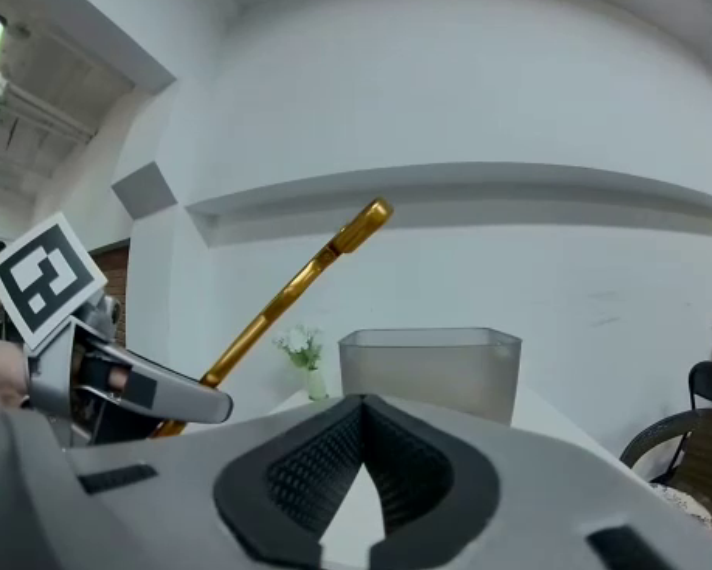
1. how much farther is the surface at (424, 260) compared to the surface at (400, 381)
roughly 38.5 cm
2. What depth would a depth sensor at the camera report for the surface at (306, 255)?
roughly 88.8 cm
3. Find the distance between the surface at (400, 89) and the camera.
roughly 69.5 cm
4. What's the z-distance of the surface at (311, 323) from the camera?
roughly 85.4 cm
5. Say the depth of the surface at (283, 378).
roughly 85.8 cm
6. Tell me the distance from the viewpoint to the surface at (494, 191).
roughly 76.0 cm
7. Let me check the distance from the surface at (311, 323) to the surface at (400, 381).
roughly 51.1 cm
